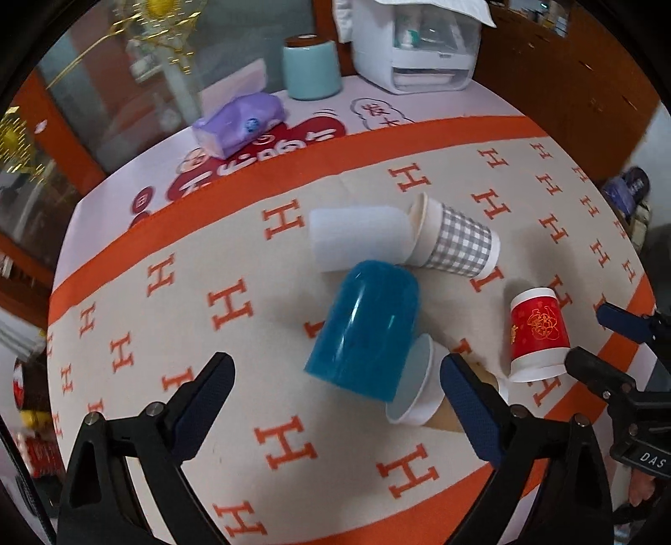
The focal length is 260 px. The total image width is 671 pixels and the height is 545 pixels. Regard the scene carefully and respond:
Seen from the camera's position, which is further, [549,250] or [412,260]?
[549,250]

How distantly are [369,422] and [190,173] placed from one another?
43.0cm

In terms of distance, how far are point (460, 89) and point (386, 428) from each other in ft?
2.231

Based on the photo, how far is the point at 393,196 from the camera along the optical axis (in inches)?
11.59

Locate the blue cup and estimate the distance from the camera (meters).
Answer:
(365, 327), 0.178 meters

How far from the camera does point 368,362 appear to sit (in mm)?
169

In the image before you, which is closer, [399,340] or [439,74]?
[399,340]

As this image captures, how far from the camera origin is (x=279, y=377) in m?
0.221

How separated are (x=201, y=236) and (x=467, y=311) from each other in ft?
1.042

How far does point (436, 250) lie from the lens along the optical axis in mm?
205

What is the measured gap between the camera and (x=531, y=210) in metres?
0.280

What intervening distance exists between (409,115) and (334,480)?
1.729 feet

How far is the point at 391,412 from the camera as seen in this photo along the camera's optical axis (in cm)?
16.7

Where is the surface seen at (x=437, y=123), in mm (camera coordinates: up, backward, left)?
(281, -361, -180)

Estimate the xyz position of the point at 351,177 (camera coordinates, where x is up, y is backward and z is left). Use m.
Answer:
(0.137, -0.311, -0.022)

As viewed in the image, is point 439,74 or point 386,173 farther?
point 439,74

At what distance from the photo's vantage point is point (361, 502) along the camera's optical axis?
0.551 feet

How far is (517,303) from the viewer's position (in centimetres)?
20.0
